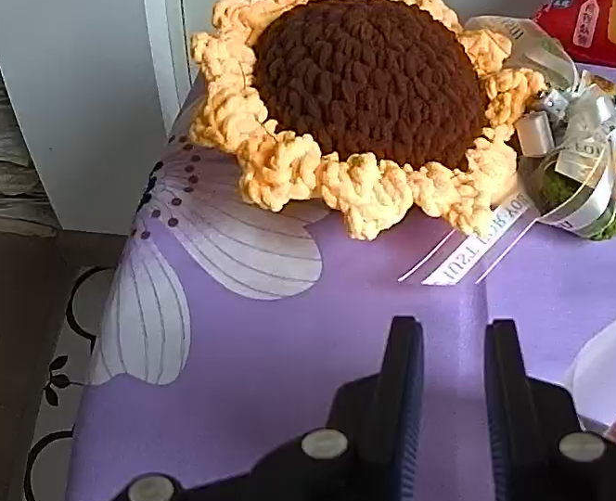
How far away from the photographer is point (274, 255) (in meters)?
0.298

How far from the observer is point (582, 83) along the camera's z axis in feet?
0.933

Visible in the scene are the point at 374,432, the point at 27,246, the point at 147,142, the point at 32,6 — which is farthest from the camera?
the point at 27,246

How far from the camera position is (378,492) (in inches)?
3.03

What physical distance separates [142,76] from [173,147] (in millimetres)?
339

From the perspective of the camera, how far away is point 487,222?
0.264 metres

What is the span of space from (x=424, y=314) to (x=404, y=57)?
129 mm

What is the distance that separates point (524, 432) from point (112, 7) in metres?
0.617

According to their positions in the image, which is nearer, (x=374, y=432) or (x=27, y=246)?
(x=374, y=432)

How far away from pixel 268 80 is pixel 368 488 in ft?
0.831

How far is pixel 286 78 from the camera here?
0.288m

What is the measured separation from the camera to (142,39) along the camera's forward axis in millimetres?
595

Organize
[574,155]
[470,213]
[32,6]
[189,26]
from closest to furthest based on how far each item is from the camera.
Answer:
[470,213] < [574,155] < [32,6] < [189,26]

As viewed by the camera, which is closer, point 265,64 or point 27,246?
point 265,64

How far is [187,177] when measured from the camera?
329mm

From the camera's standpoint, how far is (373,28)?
10.97 inches

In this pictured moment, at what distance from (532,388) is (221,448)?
17.2 centimetres

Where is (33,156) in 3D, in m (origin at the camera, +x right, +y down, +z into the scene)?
(-0.407, -0.121, 0.755)

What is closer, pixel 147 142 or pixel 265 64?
pixel 265 64

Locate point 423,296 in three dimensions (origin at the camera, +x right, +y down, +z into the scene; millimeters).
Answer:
(57, 23, 279)

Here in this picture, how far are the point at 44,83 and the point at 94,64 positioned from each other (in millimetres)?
86

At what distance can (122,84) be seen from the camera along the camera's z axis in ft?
2.124

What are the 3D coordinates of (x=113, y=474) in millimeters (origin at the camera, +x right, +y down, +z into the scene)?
(-89, 96, 225)
